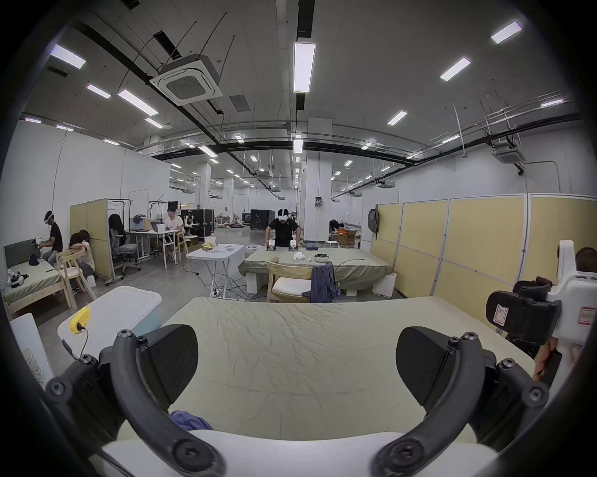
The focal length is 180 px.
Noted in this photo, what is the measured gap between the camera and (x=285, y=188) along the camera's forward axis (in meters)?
8.374

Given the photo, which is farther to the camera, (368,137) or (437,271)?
(368,137)

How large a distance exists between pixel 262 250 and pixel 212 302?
71.09 inches

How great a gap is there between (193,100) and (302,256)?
11.511ft

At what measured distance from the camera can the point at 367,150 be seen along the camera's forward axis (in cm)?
600.3

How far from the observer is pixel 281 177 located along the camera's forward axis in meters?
8.278

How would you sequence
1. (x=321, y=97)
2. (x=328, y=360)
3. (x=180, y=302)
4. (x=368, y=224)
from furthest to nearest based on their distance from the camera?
(x=321, y=97) > (x=368, y=224) > (x=180, y=302) > (x=328, y=360)

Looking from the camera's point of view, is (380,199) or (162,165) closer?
(380,199)

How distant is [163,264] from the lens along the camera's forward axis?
125.39 inches

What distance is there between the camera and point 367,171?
28.298 feet

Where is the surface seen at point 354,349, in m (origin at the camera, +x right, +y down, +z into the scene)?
(0.268, 0.527, 0.711)

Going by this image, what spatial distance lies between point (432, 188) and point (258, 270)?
7993 mm

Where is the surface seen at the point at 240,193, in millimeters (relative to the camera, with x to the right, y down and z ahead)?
(-2957, -2349, 8491)

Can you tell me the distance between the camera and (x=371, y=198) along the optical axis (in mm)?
3710

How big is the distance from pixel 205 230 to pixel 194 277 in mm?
4148

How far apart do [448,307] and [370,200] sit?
10.230ft

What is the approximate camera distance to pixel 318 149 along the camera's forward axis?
233.86 inches

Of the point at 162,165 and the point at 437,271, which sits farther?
the point at 162,165

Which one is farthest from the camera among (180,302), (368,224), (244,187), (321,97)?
(244,187)

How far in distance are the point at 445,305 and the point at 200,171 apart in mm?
9679

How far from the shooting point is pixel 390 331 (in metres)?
0.827

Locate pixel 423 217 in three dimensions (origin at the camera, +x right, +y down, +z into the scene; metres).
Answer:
(1.619, -0.286, 1.929)

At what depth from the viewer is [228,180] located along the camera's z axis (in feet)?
26.617
